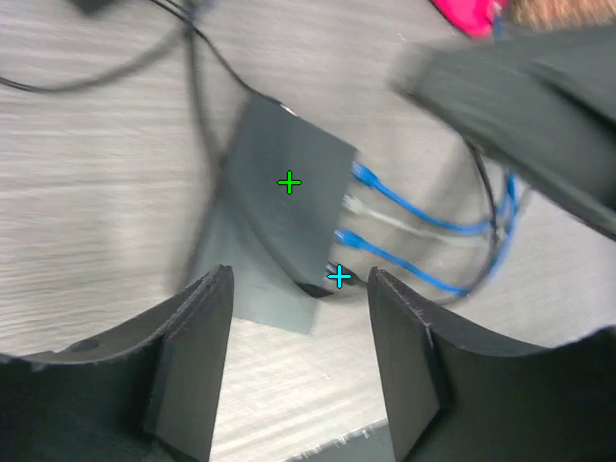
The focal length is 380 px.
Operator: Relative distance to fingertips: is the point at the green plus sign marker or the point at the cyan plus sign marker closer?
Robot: The point at the green plus sign marker.
